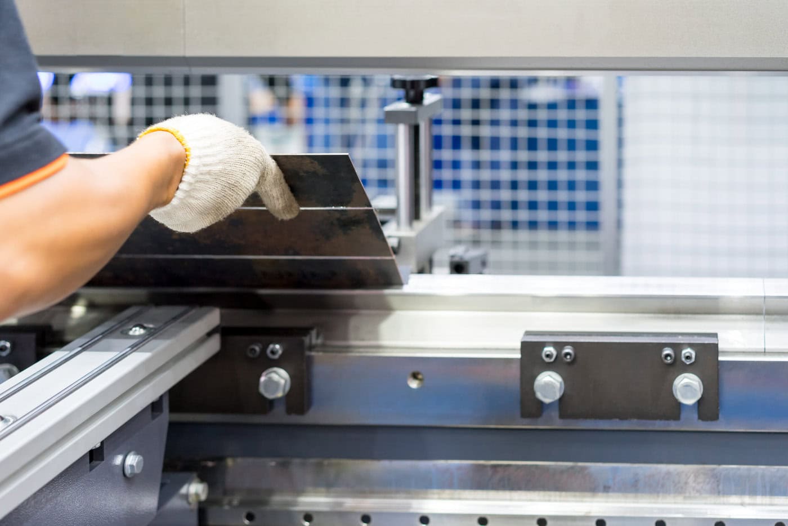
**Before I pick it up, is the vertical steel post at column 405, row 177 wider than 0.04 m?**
no

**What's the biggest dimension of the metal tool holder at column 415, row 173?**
0.21 m.

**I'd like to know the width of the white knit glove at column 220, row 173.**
My estimate is 0.09 m.

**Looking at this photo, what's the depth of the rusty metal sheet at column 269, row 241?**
About 1.25 m from the camera.

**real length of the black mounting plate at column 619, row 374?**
Maybe 0.17 m.

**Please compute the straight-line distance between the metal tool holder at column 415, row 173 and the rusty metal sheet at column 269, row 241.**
About 0.28 m, straight-line.

